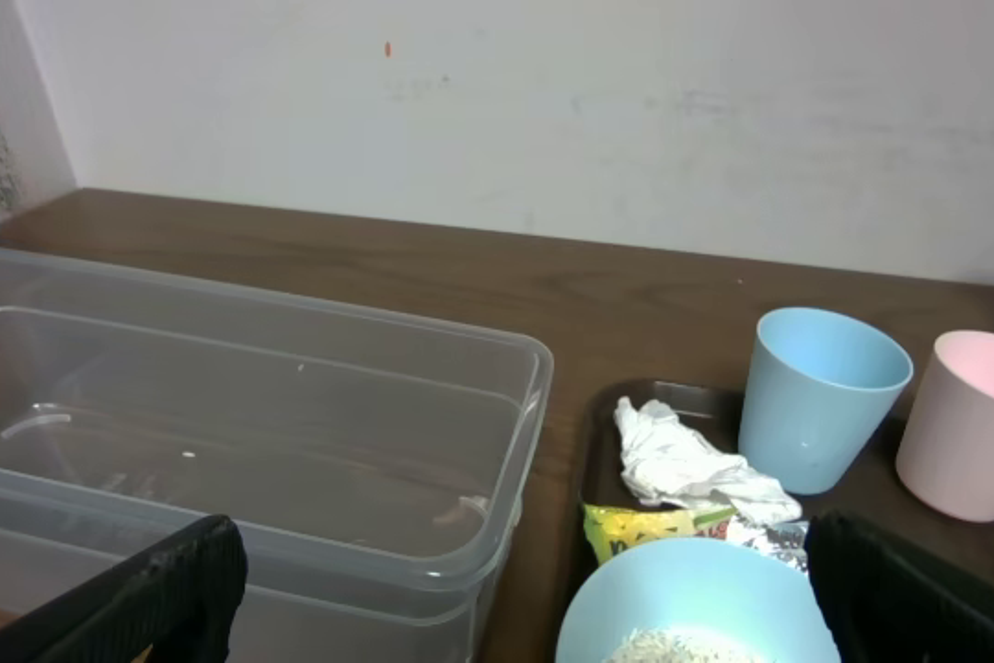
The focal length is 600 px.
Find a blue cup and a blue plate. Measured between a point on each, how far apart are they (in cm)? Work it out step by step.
Blue cup: pixel (829, 424), depth ≈ 29.0 cm
Blue plate: pixel (681, 582), depth ≈ 23.8 cm
Offset across the image ≈ 10.1 cm
Depth offset = 29.0 - 23.8 = 5.2 cm
Distance = sqrt(offset across the image^2 + depth offset^2) = sqrt(10.1^2 + 5.2^2) = 11.4 cm
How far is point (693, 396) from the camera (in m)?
0.387
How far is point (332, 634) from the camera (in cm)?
20.3
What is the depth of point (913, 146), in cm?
53.1
